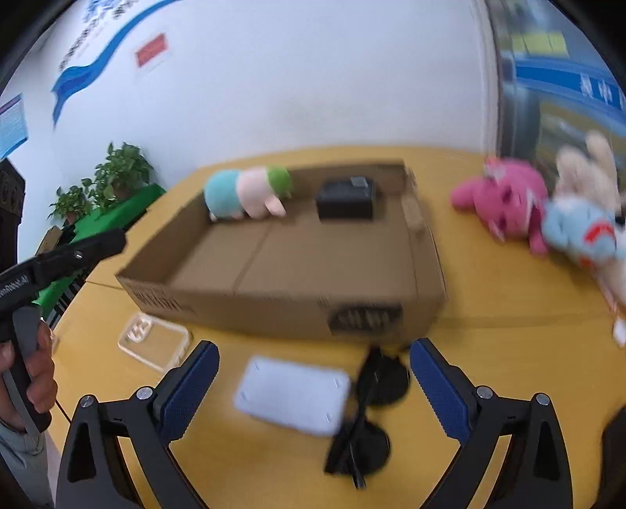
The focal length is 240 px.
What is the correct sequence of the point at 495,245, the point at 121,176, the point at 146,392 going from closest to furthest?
the point at 146,392 → the point at 495,245 → the point at 121,176

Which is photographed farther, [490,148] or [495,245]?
[490,148]

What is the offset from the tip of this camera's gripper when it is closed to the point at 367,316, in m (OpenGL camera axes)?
(0.046, -0.002, -0.077)

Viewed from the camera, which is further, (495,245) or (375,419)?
(495,245)

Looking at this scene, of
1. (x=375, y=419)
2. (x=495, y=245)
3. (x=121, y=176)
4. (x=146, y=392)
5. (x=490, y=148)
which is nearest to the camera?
(x=146, y=392)

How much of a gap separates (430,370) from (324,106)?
0.939 m

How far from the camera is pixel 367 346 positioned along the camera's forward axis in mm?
250

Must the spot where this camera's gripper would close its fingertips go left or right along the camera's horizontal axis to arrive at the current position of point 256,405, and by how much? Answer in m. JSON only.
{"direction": "left", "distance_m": 0.055}

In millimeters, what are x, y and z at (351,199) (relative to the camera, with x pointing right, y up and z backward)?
(62, 121, -389)

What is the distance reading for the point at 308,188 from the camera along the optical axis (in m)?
0.495

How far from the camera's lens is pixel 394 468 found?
0.498 feet

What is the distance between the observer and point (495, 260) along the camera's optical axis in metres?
0.305

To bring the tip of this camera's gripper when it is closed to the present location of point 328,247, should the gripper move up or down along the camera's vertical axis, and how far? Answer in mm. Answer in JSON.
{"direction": "up", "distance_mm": 74}

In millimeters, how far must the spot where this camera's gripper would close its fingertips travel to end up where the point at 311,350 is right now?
140

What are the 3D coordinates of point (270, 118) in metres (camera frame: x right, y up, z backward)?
(-0.172, 0.614, -0.817)

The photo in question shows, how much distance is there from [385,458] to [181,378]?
186mm

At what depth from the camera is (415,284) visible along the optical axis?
294 millimetres

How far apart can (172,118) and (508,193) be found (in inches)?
51.12

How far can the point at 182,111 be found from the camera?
0.812 meters

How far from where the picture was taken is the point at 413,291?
288 mm

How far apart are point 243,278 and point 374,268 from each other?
195mm

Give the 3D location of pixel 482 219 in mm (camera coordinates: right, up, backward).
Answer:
(323, 100, -374)

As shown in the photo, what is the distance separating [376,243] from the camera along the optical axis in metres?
0.366

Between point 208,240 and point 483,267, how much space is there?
1.640ft

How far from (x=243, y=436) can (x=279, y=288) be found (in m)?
0.198

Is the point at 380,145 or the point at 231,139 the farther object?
the point at 231,139

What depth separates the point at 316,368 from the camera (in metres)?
0.241
